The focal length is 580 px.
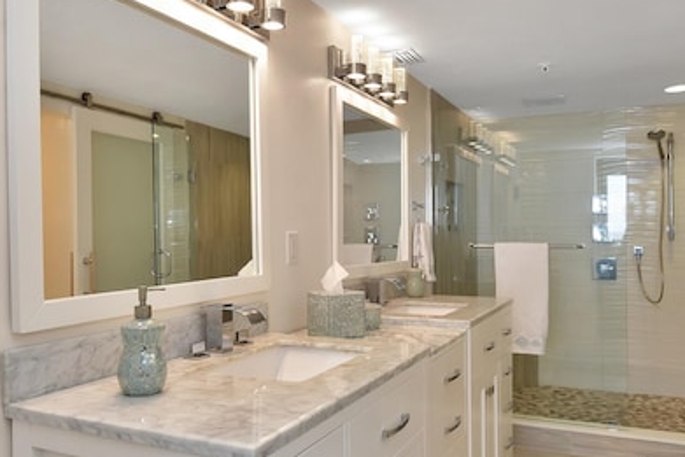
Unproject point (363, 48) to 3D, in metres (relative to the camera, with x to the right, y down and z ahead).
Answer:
(0.09, -0.80, 2.60)

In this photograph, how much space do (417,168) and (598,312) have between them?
6.06ft

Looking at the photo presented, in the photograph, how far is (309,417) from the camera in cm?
102

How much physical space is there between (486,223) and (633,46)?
1.62 metres

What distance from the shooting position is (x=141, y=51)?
4.79 feet

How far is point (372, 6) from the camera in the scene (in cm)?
232

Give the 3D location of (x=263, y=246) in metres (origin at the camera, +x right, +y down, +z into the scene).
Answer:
(-0.26, 0.06, 1.90)

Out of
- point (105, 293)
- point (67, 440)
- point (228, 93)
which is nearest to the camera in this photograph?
point (67, 440)

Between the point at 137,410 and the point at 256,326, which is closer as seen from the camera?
the point at 137,410

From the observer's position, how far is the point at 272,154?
1.99m

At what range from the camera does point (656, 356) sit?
164 inches

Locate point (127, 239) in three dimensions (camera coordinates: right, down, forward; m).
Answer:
(-0.52, 0.03, 1.39)

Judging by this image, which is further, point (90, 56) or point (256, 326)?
point (256, 326)

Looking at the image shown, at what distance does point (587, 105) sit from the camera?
157 inches

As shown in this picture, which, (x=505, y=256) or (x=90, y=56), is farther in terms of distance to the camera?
(x=505, y=256)

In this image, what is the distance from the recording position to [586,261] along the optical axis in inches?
162

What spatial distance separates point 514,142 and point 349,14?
2.20 metres

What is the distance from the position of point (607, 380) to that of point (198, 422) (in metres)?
3.75

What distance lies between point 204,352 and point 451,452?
3.13 ft

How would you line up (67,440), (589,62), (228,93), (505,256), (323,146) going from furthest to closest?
1. (505,256)
2. (589,62)
3. (323,146)
4. (228,93)
5. (67,440)

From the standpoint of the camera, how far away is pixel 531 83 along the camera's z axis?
341 cm

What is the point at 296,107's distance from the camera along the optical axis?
216 centimetres

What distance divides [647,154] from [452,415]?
9.77 feet
